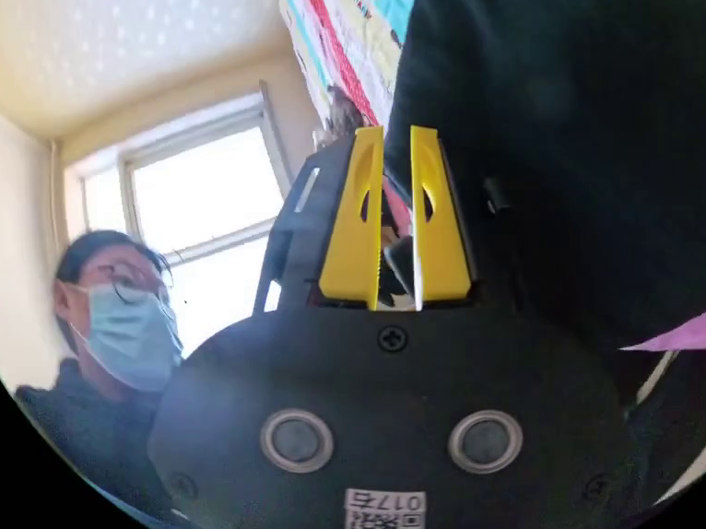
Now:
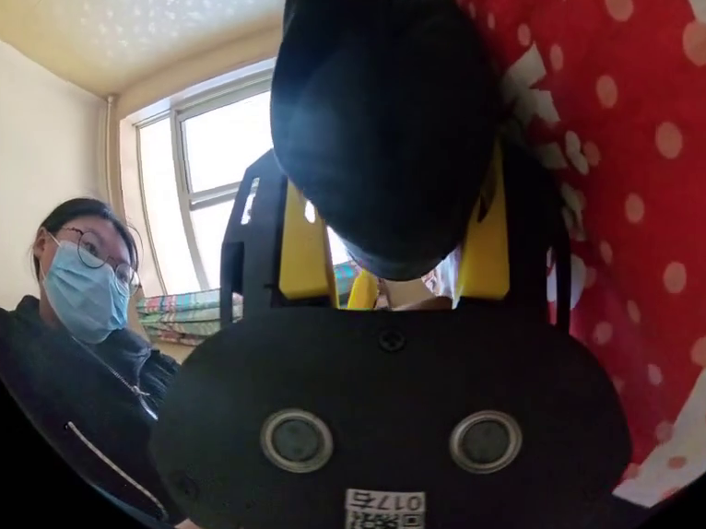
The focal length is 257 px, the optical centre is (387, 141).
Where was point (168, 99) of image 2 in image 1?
[115, 148]
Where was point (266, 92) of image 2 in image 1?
[221, 138]
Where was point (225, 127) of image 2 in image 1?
[179, 181]
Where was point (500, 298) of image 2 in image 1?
on the gripper
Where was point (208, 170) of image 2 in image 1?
[164, 231]
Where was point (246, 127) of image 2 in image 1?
[203, 180]
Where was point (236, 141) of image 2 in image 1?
[193, 196]
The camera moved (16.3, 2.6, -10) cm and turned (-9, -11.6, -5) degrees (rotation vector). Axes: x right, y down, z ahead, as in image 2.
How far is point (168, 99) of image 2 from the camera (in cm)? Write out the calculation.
Match in image 1: (115, 148)
Lens distortion: too large to triangulate
Depth by eye: about 170.2 cm
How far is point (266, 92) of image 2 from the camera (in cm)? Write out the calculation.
Match in image 1: (221, 138)
Lens distortion: too large to triangulate
Depth by eye: about 196.9 cm
